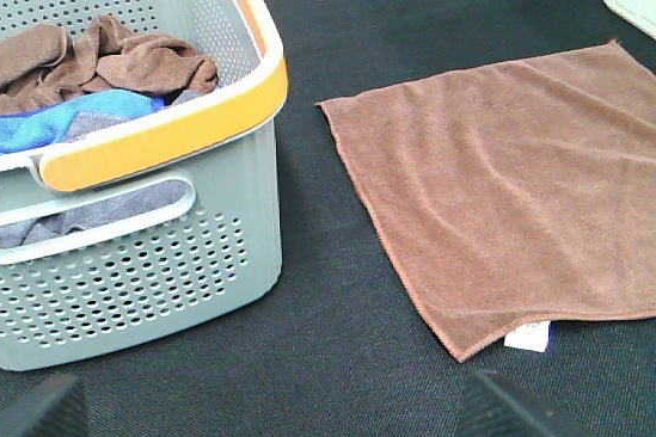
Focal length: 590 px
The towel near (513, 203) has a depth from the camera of 50 centimeters.
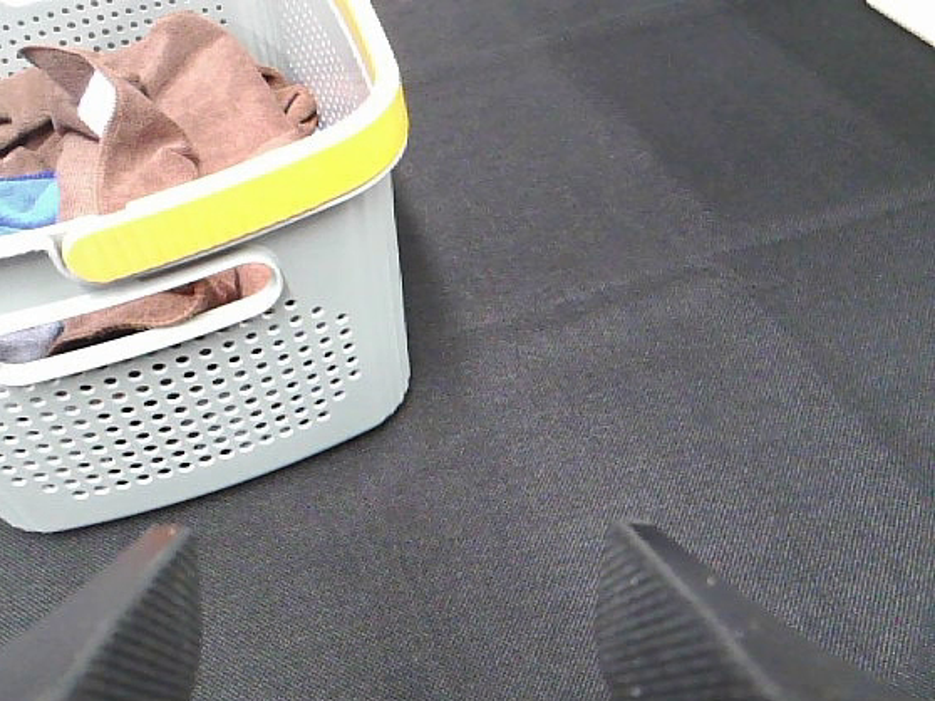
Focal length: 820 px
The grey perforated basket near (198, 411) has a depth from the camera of 38 centimeters.
